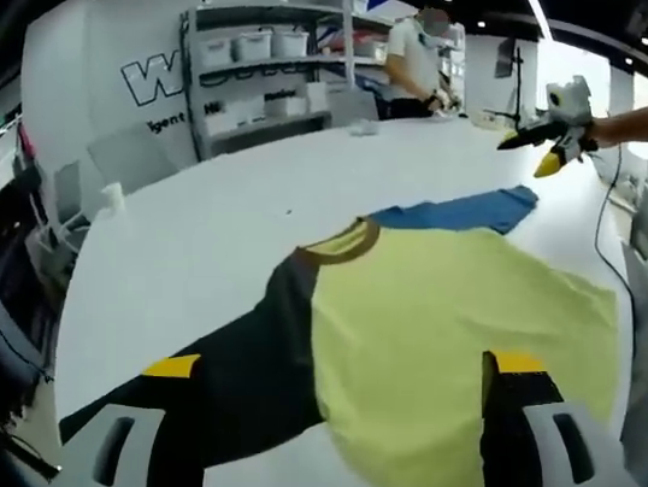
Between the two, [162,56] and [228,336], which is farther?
[162,56]

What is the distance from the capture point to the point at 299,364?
205 mm

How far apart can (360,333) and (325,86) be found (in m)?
2.528

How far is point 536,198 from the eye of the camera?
425 mm

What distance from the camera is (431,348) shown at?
0.674 ft

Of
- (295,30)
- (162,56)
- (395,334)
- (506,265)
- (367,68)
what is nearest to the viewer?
(395,334)

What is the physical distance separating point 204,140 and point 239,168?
1354mm

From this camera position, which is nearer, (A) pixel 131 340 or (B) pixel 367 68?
(A) pixel 131 340

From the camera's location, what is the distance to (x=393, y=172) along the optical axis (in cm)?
57.7

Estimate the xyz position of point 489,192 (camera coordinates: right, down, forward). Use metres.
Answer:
(0.363, -0.113, 0.471)

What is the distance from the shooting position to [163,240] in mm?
409

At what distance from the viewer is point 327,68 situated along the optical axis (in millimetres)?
2568

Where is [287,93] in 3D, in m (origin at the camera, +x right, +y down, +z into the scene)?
(-0.439, -1.678, 2.507)

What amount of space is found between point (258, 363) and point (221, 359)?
0.127ft

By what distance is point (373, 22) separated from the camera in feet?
6.697

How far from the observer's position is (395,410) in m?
0.163

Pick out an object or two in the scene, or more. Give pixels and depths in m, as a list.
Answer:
- T-shirt (458, 326): 0.221 m
- person (416, 60): 1.177 m
- broad white worktop (229, 217): 0.452 m

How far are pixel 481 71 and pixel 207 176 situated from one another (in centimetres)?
512.9
